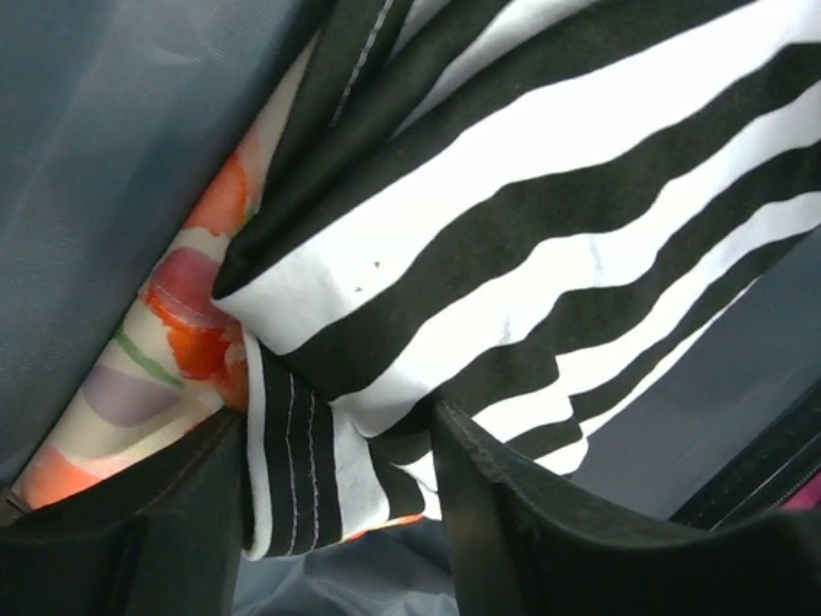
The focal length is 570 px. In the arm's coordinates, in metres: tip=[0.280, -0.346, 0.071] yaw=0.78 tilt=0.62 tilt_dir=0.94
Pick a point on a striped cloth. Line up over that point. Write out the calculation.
Striped cloth: pixel (516, 257)
Going straight down, the gripper lands at: (343, 414)
Offset right in the image ~ 0.036 m
Offset up in the image ~ 0.045 m
Image right, in the arm's axes = (cos(yaw), sin(yaw)) = (cos(0.78), sin(0.78)) = (0.711, 0.703)
Image up, in the arm's axes = (-sin(yaw), cos(yaw)) = (-0.703, 0.711)
Move = offset right * image right + offset up * image up = 0.036 * (0.711, 0.703) + 0.045 * (-0.703, 0.711) = (-0.006, 0.057) m
New position = tip + move = (0.280, -0.346) + (-0.006, 0.057) = (0.274, -0.289) m
Length of the move = sqrt((-0.006)**2 + 0.057**2) = 0.057 m
Lined up already (within 0.02 m)? 0.057 >= 0.02, so no
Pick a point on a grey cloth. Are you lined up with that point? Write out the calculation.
Grey cloth: pixel (68, 122)
Going straight down, the gripper lands at: (343, 414)
Offset right in the image ~ -0.037 m
Offset up in the image ~ 0.079 m
Image right, in the arm's axes = (cos(yaw), sin(yaw)) = (cos(0.78), sin(0.78)) = (0.711, 0.703)
Image up, in the arm's axes = (-sin(yaw), cos(yaw)) = (-0.703, 0.711)
Move = offset right * image right + offset up * image up = -0.037 * (0.711, 0.703) + 0.079 * (-0.703, 0.711) = (-0.082, 0.030) m
New position = tip + move = (0.280, -0.346) + (-0.082, 0.030) = (0.198, -0.316) m
Length of the move = sqrt((-0.082)**2 + 0.030**2) = 0.087 m
Lined up (within 0.02 m)? 0.087 >= 0.02, so no
